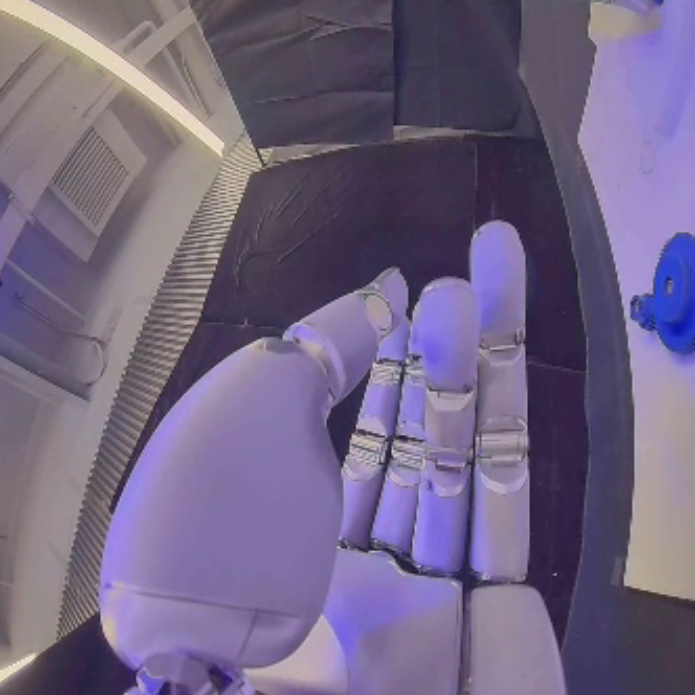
Question: closest to cam between point (164, 172) and point (386, 225)?
Answer: point (386, 225)

Question: what depth is point (465, 216) at
[centimeters] Digits only.
Answer: 107

Question: Compute the depth of point (354, 229) in camera coordinates. [centimeters] Digits only.
Answer: 121

Question: Which of these is closer to the viewer: point (505, 183) or point (438, 139)?
Answer: point (505, 183)

Question: Let me check the distance from point (386, 225) to point (164, 172). [centimeters] Digits only.
Answer: 185

Question: I want to know how far point (342, 204) is from the camera. [centimeters] Digits only.
Answer: 129

